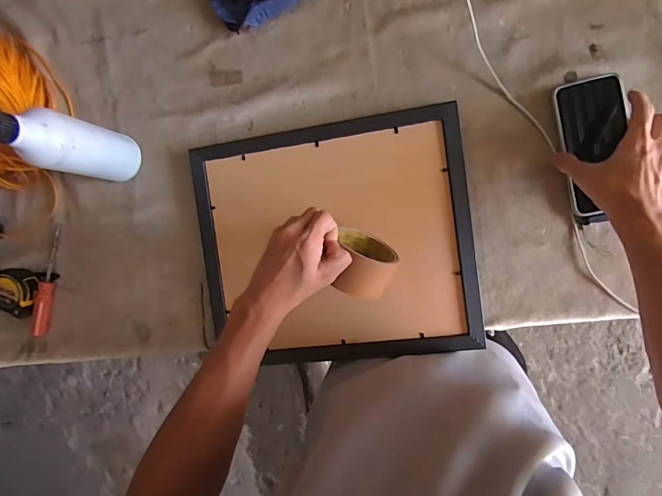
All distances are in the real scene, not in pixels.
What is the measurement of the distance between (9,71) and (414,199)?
23.08 inches

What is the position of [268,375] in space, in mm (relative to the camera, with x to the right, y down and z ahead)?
(-229, 473, 1454)

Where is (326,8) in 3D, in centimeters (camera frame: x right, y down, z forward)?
(-0.6, -31.7, 51.8)

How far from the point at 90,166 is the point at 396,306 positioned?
0.429m

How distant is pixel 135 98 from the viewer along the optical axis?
57.9 centimetres

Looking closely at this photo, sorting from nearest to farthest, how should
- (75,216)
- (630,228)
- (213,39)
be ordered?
1. (630,228)
2. (213,39)
3. (75,216)

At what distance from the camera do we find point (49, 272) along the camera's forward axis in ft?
2.041

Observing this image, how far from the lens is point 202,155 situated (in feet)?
1.804

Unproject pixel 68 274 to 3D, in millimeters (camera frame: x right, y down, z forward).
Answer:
(-416, 41, 627)

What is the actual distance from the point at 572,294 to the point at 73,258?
0.724 m

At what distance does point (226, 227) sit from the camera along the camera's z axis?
0.551m

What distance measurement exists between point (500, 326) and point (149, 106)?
578 mm

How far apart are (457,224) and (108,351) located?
56.7 cm

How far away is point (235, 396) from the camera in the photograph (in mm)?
367

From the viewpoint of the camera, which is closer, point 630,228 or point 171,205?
point 630,228

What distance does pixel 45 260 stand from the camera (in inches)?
24.77

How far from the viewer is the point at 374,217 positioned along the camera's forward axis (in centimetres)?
52.3

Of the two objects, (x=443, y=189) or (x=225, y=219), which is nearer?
(x=443, y=189)

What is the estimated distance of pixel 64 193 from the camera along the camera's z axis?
0.616 m

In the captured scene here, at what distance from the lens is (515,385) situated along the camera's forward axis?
17.68 inches

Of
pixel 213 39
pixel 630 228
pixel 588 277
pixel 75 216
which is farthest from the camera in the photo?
pixel 75 216

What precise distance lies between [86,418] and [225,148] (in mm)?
1623
